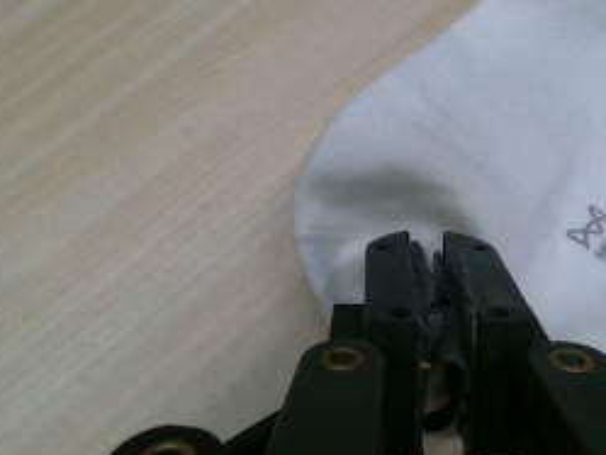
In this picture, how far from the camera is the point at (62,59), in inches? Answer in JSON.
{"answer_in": 5.9}
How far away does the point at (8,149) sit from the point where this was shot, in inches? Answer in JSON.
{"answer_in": 5.5}
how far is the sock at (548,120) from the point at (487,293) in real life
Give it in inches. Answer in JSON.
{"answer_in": 2.2}
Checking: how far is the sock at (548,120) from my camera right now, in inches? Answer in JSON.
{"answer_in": 4.5}
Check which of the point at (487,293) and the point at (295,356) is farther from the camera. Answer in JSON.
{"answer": "point at (295,356)"}
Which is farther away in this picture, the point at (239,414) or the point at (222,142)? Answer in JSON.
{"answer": "point at (222,142)"}
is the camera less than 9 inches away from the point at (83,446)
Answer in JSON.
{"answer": true}
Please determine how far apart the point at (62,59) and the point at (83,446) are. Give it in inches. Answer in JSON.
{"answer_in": 3.8}
